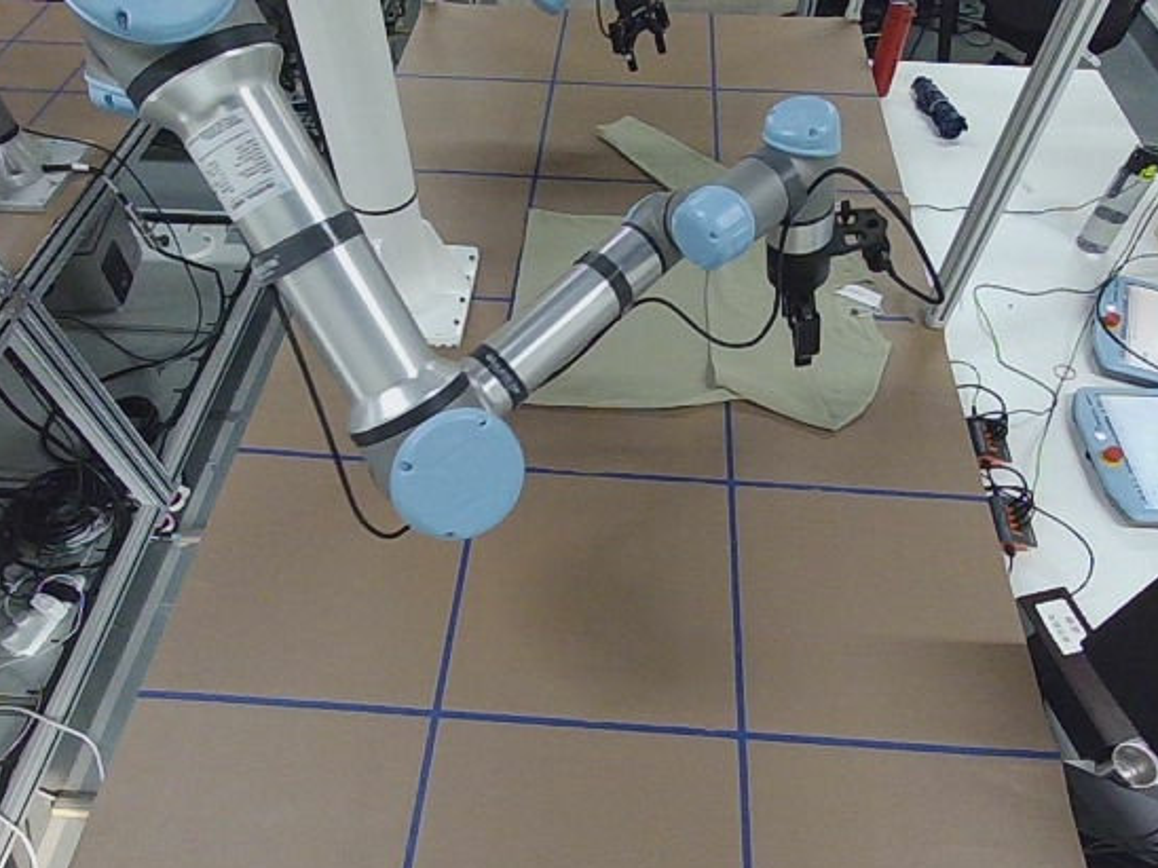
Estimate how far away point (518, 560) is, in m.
1.15
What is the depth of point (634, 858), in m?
0.92
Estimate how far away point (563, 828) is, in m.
0.94
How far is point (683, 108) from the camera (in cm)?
188.2
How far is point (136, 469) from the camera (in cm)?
199.1
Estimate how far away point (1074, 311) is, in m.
1.62
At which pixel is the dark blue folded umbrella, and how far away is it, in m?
(945, 112), 1.995 m
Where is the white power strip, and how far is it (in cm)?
(45, 613), 184.3 cm
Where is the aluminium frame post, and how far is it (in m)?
(1066, 41), 1.021 m
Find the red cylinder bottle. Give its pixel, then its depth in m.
(894, 32), 1.971 m
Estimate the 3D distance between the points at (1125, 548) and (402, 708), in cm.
117.4
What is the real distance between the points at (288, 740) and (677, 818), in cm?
50.1
